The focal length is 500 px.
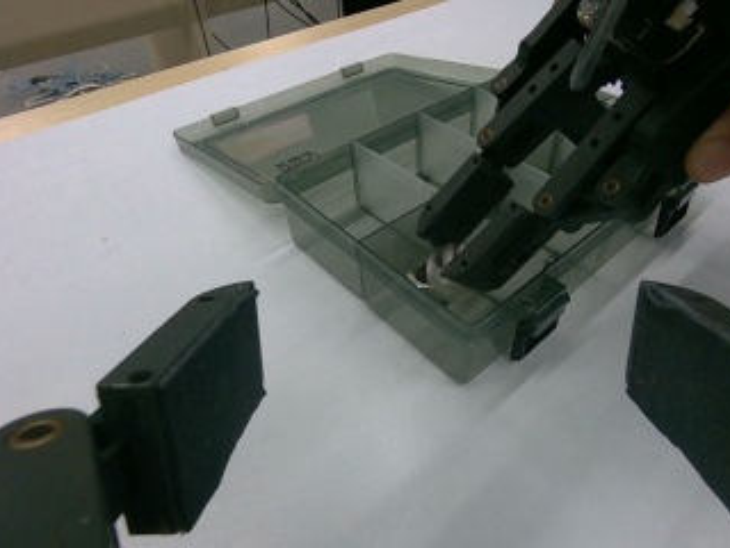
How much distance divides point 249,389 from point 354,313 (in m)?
0.14

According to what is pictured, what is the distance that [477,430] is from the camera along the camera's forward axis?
18.5 centimetres

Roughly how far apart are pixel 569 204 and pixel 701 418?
0.09m

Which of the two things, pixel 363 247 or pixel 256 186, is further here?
pixel 256 186

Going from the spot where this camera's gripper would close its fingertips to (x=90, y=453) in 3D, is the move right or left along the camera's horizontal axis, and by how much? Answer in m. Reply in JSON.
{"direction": "left", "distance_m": 0.051}

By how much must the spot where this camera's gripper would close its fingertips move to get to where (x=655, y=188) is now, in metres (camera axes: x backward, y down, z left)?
(-0.034, -0.033, -0.070)

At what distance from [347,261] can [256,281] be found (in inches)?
2.12

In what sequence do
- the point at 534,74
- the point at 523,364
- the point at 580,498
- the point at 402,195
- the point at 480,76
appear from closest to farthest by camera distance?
the point at 580,498
the point at 534,74
the point at 523,364
the point at 402,195
the point at 480,76

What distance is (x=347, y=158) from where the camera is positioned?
0.27 m

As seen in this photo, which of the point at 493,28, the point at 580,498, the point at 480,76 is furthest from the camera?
the point at 493,28

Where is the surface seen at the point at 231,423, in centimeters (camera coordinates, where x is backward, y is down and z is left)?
(-8.6, 2.5, 2.2)

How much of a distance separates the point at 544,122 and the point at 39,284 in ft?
0.83

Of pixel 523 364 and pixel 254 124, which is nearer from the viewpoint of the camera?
pixel 523 364

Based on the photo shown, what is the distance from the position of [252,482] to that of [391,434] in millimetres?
52

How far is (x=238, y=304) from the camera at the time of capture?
0.09 metres

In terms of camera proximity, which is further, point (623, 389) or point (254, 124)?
point (254, 124)

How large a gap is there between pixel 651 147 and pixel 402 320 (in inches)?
4.58

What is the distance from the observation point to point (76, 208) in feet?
1.00

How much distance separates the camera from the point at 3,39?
1.25 m

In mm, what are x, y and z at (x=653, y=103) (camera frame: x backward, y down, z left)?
(-139, -50, -85)

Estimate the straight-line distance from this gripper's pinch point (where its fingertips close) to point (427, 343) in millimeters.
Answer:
96

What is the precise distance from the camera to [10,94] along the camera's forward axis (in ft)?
6.30

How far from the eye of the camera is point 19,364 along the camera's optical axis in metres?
0.22

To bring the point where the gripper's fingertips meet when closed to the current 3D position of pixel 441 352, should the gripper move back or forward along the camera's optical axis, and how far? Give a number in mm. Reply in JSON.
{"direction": "forward", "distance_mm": 87}

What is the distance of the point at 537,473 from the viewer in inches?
6.76

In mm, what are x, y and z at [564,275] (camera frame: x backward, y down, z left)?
(-206, 1, -86)

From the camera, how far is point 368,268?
20.3 centimetres
